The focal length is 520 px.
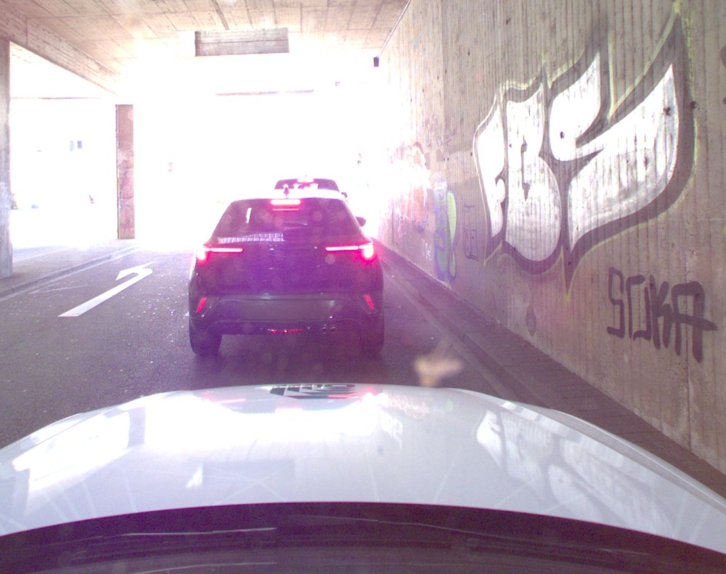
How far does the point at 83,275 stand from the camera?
29.6 ft

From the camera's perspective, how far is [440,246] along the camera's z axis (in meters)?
7.99

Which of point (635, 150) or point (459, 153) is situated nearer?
point (635, 150)

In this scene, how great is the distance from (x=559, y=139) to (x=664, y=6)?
4.42ft

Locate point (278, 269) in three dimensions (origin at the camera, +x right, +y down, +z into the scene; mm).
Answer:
(-733, -164, 4398)

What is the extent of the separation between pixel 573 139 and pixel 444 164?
3524 millimetres

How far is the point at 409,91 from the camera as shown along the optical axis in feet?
30.8

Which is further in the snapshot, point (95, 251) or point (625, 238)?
point (95, 251)

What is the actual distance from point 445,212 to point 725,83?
502 centimetres

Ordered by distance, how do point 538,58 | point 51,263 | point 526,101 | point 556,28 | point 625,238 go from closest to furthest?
point 625,238 < point 556,28 < point 538,58 < point 526,101 < point 51,263

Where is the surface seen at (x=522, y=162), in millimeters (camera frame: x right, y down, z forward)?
(1459, -1167, 4895)

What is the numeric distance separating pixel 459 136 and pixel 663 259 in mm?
3966

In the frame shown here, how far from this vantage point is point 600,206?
3750 millimetres

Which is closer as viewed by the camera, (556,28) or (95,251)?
(556,28)

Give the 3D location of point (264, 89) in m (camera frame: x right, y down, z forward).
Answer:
(-3.27, -6.40, 15.99)

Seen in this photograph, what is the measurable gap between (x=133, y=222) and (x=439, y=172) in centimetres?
1070

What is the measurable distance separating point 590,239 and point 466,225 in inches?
115

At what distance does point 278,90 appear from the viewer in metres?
16.3

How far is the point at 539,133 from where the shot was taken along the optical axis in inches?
178

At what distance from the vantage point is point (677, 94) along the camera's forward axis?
2.87 m

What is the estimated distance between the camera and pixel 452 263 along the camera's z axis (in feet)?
24.4

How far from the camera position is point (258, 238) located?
4359 millimetres

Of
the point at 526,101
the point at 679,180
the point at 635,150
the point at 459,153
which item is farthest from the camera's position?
the point at 459,153
